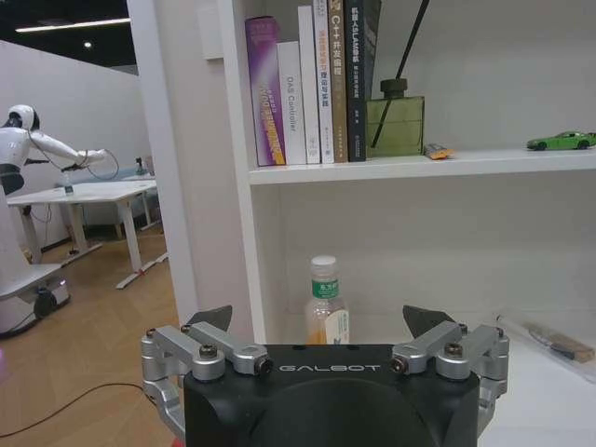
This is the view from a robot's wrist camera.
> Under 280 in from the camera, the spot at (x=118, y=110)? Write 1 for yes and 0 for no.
1
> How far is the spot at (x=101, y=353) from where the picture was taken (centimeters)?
204.0 cm
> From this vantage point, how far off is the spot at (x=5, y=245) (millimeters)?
2216 mm
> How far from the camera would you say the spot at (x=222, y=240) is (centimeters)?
79.3 cm
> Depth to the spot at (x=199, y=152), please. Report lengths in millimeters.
745 mm
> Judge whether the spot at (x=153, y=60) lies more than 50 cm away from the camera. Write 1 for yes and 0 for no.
1
